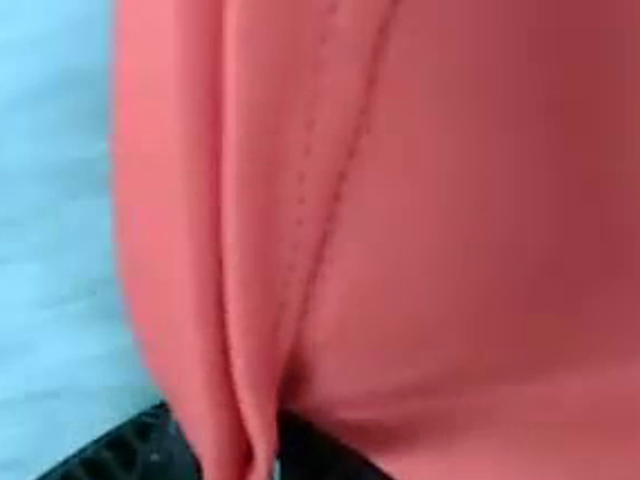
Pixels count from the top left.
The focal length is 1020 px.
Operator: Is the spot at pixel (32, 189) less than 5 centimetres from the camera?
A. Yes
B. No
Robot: B
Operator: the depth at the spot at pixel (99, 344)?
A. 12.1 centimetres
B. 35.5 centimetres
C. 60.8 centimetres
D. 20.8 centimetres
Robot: A
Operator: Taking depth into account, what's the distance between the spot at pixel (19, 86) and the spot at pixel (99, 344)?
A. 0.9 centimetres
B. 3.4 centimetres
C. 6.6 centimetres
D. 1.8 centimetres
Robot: B
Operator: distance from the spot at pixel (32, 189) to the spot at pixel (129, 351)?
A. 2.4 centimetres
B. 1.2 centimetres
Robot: A
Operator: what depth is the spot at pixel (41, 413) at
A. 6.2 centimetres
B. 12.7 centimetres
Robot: B
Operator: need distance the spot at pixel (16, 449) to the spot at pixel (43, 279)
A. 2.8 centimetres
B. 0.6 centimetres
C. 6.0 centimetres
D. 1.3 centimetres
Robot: A
